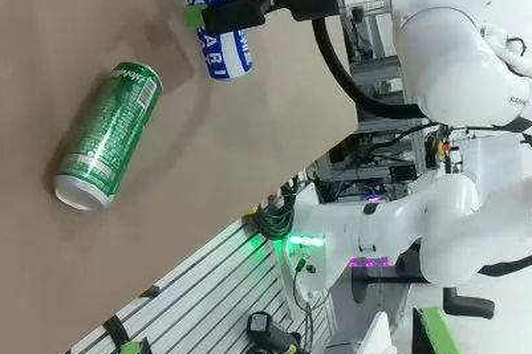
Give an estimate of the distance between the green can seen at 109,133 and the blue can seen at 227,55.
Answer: Around 20cm, point to point.
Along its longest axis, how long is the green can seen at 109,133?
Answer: I'd say 14cm.
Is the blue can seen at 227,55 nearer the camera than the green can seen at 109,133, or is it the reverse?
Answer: The green can is nearer.
